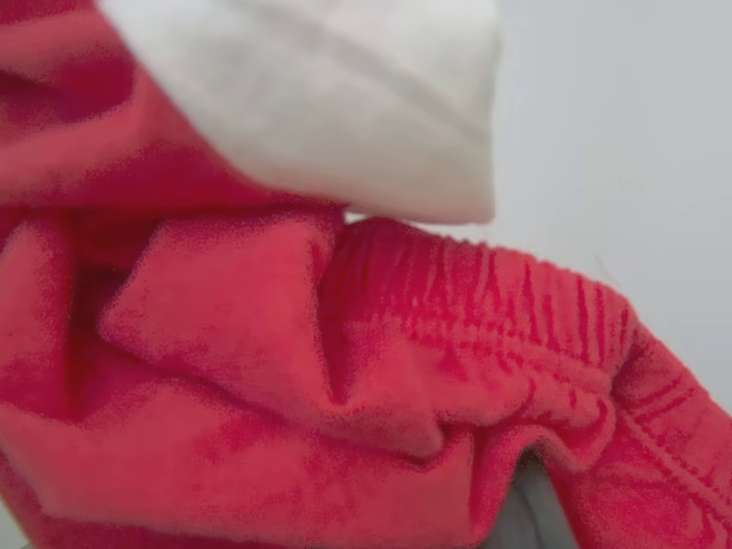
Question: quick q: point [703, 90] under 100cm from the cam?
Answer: Yes.

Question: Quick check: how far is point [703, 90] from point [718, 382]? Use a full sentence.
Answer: The distance of point [703, 90] from point [718, 382] is about 26.5cm.

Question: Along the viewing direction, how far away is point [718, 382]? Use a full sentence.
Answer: The distance from the camera to point [718, 382] comes out to 50.6cm.

